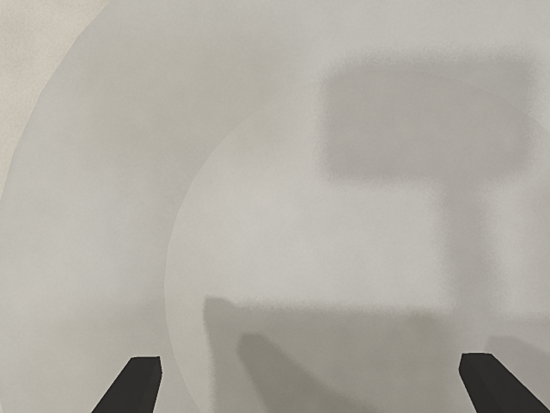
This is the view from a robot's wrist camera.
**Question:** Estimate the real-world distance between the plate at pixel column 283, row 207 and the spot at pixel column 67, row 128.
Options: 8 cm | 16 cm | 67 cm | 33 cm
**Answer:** 8 cm

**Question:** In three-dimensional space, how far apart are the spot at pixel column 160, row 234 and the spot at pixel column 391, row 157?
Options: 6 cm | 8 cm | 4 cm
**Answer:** 8 cm

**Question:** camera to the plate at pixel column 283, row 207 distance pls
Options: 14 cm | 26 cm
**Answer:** 14 cm

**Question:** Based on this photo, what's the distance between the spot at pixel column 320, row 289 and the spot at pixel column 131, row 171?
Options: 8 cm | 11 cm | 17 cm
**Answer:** 8 cm

